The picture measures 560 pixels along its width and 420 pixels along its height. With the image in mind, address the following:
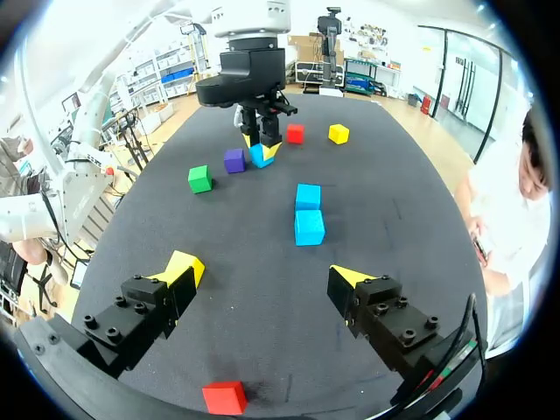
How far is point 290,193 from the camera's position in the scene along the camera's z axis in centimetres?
26.9

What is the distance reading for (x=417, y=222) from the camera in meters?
0.214

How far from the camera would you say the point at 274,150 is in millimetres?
284

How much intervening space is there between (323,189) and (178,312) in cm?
24.6

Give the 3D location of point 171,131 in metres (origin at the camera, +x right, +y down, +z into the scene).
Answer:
(-1.399, -1.038, 2.277)

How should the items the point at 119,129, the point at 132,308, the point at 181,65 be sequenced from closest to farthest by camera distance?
the point at 132,308 < the point at 119,129 < the point at 181,65

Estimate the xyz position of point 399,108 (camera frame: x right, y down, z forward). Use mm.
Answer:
(2713, -1965, 2714)

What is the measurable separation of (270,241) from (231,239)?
49 mm

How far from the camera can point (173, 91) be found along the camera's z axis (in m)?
3.436

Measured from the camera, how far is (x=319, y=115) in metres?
0.452

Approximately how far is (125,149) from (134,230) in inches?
113.43

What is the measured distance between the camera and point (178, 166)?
338mm

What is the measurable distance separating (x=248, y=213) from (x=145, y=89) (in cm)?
359.6

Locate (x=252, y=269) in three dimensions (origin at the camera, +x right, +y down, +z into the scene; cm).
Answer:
(-1.7, 7.4, 19.7)

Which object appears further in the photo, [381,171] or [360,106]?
[360,106]

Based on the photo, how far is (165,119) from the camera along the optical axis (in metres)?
2.660

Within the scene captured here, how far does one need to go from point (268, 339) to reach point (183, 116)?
10.631ft

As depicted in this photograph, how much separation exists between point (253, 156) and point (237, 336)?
0.267 meters

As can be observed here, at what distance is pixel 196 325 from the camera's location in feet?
0.503

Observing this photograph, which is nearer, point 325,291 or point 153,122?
point 325,291

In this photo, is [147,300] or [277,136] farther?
[277,136]

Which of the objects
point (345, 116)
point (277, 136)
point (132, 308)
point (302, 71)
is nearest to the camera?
point (132, 308)

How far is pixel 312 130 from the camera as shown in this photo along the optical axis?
392 millimetres
